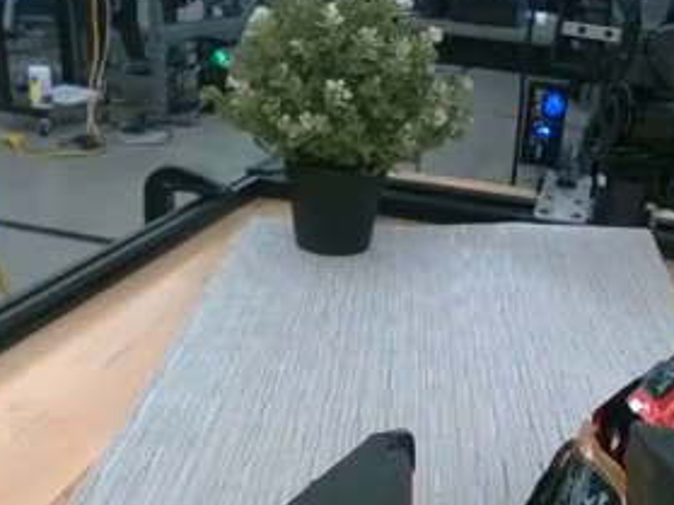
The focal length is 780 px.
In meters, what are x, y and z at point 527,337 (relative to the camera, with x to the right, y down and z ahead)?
(0.132, 0.058, 0.527)

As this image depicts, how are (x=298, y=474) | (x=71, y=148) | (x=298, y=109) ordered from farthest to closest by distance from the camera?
(x=71, y=148), (x=298, y=109), (x=298, y=474)

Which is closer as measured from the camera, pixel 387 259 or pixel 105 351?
pixel 105 351

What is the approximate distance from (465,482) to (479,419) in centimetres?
6.2

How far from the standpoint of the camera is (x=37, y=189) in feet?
11.447

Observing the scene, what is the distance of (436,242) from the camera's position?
0.694 m

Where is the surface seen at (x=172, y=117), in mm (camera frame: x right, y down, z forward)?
(-939, -783, 4811)

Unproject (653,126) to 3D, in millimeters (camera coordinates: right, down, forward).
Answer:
(281, -112, 674)

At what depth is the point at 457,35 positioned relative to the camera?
1.220m

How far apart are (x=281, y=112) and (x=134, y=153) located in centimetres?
368.1

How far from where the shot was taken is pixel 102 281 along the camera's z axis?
574mm

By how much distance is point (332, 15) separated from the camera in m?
0.580

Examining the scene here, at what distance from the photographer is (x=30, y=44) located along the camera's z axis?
4.798m

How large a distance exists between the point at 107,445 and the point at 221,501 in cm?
7.3

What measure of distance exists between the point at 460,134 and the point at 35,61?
4488 millimetres

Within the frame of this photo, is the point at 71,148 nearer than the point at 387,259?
No

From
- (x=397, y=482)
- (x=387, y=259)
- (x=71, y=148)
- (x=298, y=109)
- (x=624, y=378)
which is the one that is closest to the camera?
(x=397, y=482)

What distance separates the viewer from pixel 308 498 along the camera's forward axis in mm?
81

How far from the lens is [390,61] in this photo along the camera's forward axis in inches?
22.37

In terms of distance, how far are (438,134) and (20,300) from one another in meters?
0.304

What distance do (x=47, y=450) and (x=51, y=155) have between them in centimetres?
387.5

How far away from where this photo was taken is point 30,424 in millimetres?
411
